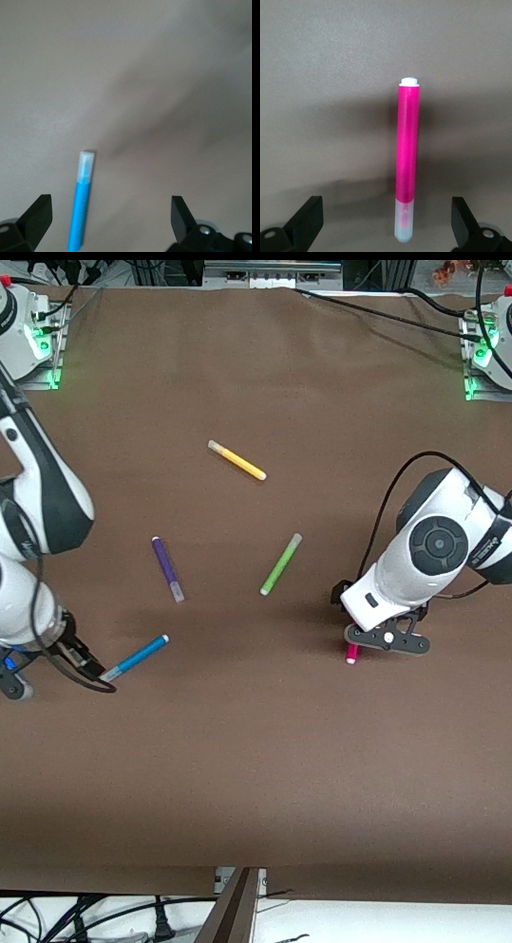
Tell me whether the pink marker seen at (x=407, y=156) is left or right of the end effector.

right

Determine, in the wrist camera frame, whether the TCP must shift up or down to point straight at the pink marker seen at (x=407, y=156).

up

